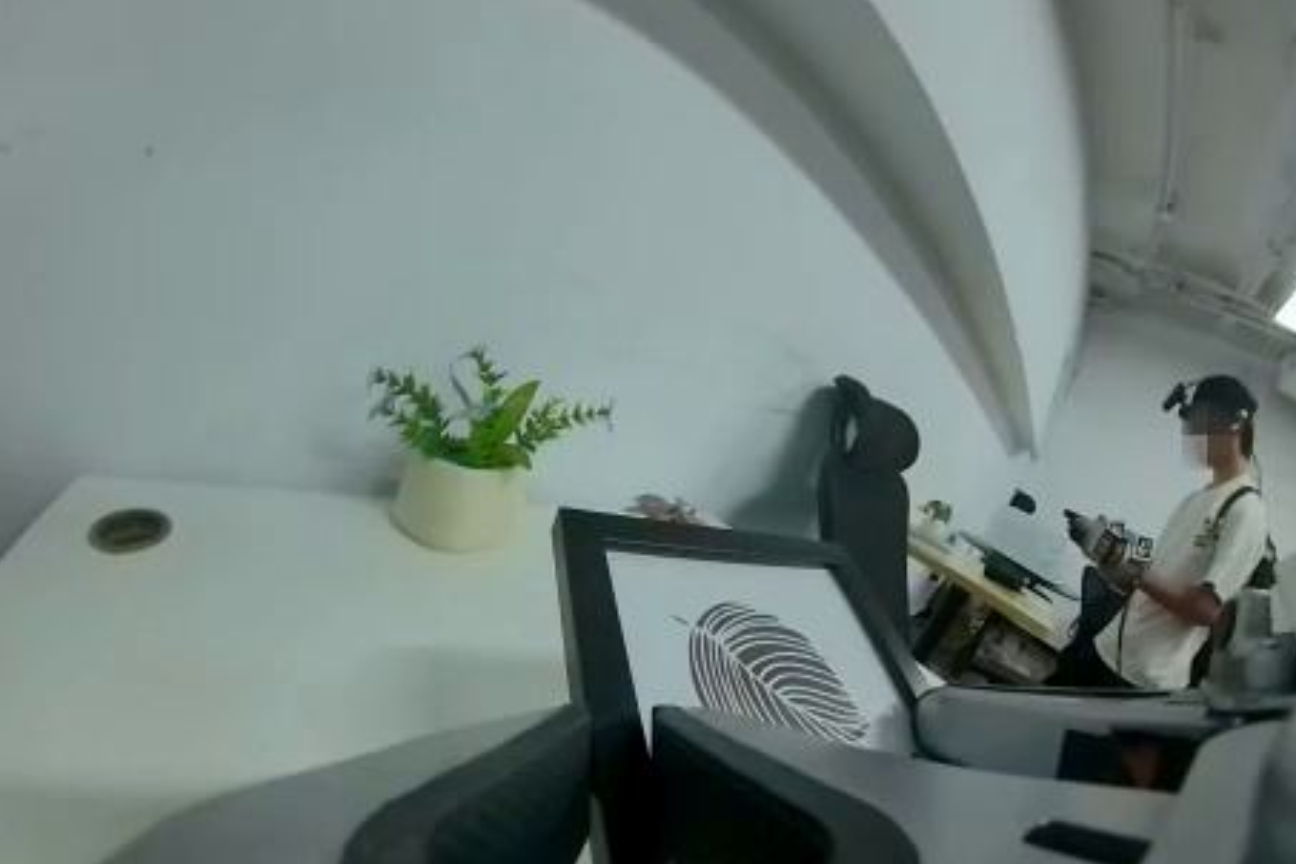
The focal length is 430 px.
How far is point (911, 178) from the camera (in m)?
0.62
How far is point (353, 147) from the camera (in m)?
0.28
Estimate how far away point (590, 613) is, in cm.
13.0
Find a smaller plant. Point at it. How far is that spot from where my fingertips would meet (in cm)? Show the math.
Where the fingertips would meet: at (646, 694), depth ≈ 11.0 cm
Smaller plant: at (499, 427), depth ≈ 39.6 cm
Ahead = object depth − fingertip depth = 39.6 − 11.0 = 28.6 cm
Right of the fingertips ≈ -11.9 cm
Down from the fingertips ≈ -11.8 cm
Distance = √(ahead² + right² + down²) = √(28.6² + (-11.9)² + (-11.8)²) = 33.1 cm
